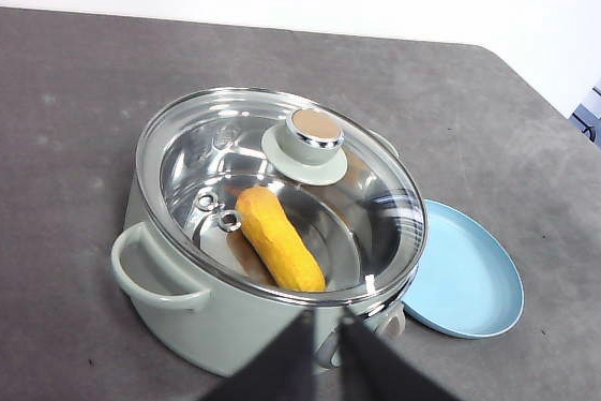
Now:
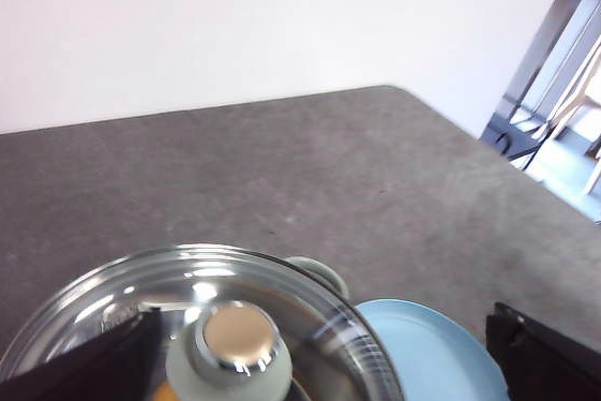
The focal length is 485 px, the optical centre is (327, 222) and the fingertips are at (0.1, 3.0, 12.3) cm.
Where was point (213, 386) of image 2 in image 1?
[291, 157]
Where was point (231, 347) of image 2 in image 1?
[309, 131]
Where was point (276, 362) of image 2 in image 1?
[337, 156]
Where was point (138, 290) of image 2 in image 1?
[249, 114]
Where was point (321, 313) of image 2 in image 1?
[371, 165]
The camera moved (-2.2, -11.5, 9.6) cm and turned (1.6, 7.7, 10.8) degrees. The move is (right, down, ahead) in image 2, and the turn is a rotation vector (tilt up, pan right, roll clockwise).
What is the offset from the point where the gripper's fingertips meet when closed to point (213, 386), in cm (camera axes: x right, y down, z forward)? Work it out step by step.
Match in image 1: (291, 157)
Lens distortion: small
Corrected for the turn = (291, 157) rotated by (-1.6, -7.7, -10.8) degrees = (214, 184)
Parallax in y = 184 − 386 = -202 px
Pixels from centre = 184 − 222 = -38 px
Depth = (focal length × move down − pixels from centre × move ahead) / parallax = (485 × (-11.5) − (-38) × 9.6) / (-202) = (-5577.5 − (-364.8)) / (-202) = -5212.7 / (-202) = 25.8 cm
Right of the camera = (x − centre x) × depth / focal length = (213 − 327) × 25.8 / 485 = -6.1 cm
Down from the camera = (y − centre y) × depth / focal length = (386 − 222) × 25.8 / 485 = 8.7 cm
From the fingertips = (right, down, depth) − fingertips = (-6.1, 8.7, 25.8) − (0.1, 3.0, 12.3) = (-6.2, 5.7, 13.5) cm
Would closing now pinch that exact spot? no
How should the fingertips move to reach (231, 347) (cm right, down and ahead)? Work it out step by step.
Match in image 1: (309, 131)
Lens distortion: small
Corrected for the turn = (309, 131) rotated by (-1.6, -7.7, -10.8) degrees = (228, 155)
Parallax in y = 155 − 347 = -192 px
Pixels from centre = 155 − 222 = -67 px
Depth = (focal length × move down − pixels from centre × move ahead) / parallax = (485 × (-11.5) − (-67) × 9.6) / (-192) = (-5577.5 − (-643.2)) / (-192) = -4934.3 / (-192) = 25.7 cm
Right of the camera = (x − centre x) × depth / focal length = (231 − 327) × 25.7 / 485 = -5.1 cm
Down from the camera = (y − centre y) × depth / focal length = (347 − 222) × 25.7 / 485 = 6.6 cm
From the fingertips = (right, down, depth) − fingertips = (-5.1, 6.6, 25.7) − (0.1, 3.0, 12.3) = (-5.2, 3.6, 13.4) cm
Would closing now pinch that exact spot? no
